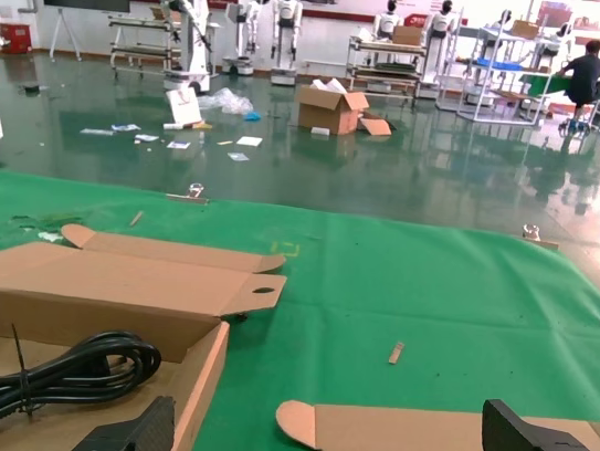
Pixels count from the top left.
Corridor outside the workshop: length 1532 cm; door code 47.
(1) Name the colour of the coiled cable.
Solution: Black
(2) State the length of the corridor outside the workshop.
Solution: The corridor outside the workshop is 1532 cm long.
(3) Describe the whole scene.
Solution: In the foreground, an open cardboard box with a coiled black cable inside sits on a green-covered surface, with another piece of cardboard nearby and dark gripper tips at the bottom edge. Beyond it, a shiny floor is scattered with papers, plastic and an open carton. Several white and black robots and some metal racks stand towards the back, and a person in dark clothing is at the right.
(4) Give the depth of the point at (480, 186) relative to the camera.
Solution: About 10.6 feet
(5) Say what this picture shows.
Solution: A workshop with a green-covered table holding cardboard packaging and a coiled black cable, with robots and a littered floor behind it.
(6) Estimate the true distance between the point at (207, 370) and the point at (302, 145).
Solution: About 11.8 feet
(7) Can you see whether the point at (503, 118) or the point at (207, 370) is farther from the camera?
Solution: The point at (503, 118)
